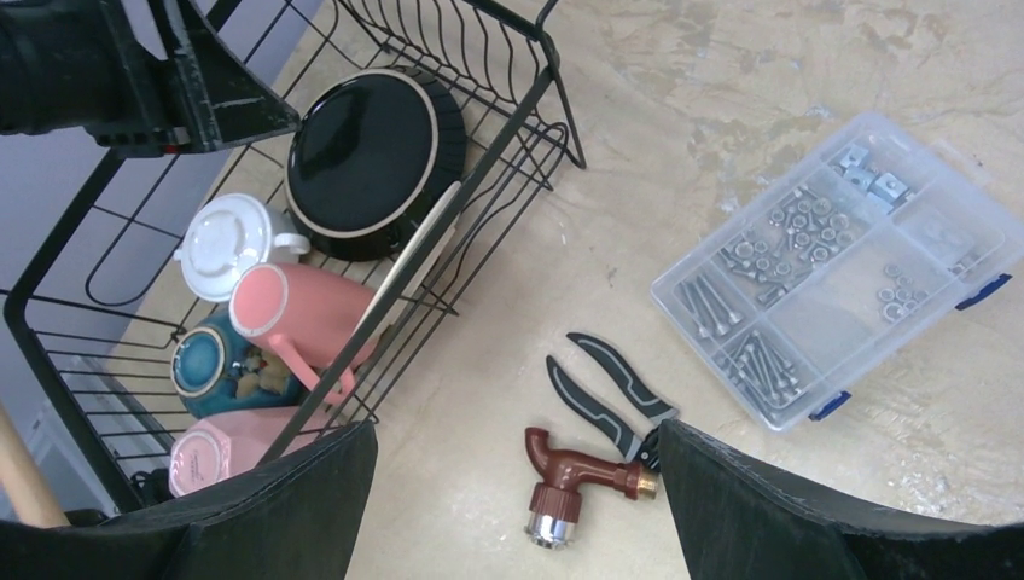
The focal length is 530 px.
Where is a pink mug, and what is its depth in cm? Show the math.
Position in the image: (296, 308)
Opposite edges: (266, 348), (321, 271)
Size in the image = sqrt((321 - 266)**2 + (348 - 271)**2) = 95 px
True size ~ 7.5 cm
Depth = focal length * true size / size in the image = 530 * 7.5 / 95 = 41.8 cm
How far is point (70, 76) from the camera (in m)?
0.258
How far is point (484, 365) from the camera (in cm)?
46.0
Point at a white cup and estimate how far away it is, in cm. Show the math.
Position in the image: (239, 236)
Opposite edges: (182, 271), (283, 214)
Size in the image = sqrt((283 - 182)**2 + (271 - 214)**2) = 116 px
True size ~ 11.1 cm
Depth = focal length * true size / size in the image = 530 * 11.1 / 116 = 50.7 cm
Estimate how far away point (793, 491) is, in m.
0.086
